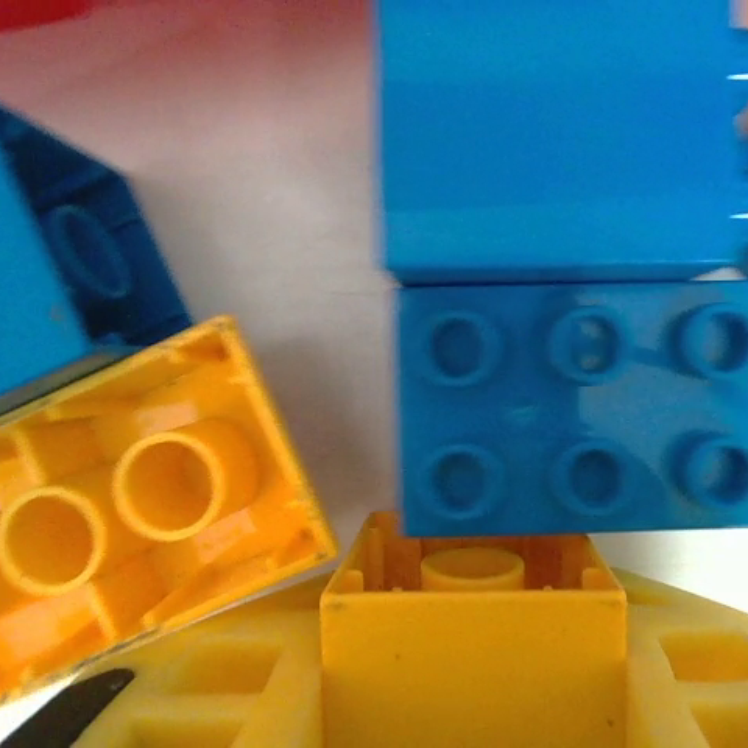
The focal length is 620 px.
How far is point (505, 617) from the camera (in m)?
0.06
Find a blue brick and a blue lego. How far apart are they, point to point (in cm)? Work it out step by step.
Blue brick: at (561, 144), depth ≈ 6.3 cm
Blue lego: at (568, 409), depth ≈ 7.3 cm
Gap in the image plane ≈ 2.8 cm
Depth gap = 7.3 - 6.3 = 1.0 cm
Total distance = √(gap in the image plane² + depth gap²) = √(2.8² + 1.0²) = 3.0 cm
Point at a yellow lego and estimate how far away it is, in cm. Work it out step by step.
Location: (139, 499)
Edges: (47, 396), (153, 632)
Size in pixels = √((153 - 47)² + (632 - 396)²) = 259 px
Actual size ≈ 3.1 cm
Depth = focal length × actual size / size in pixels = 620 × 3.1 / 259 = 7.4 cm
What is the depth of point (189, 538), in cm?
8.2
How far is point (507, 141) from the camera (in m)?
0.06
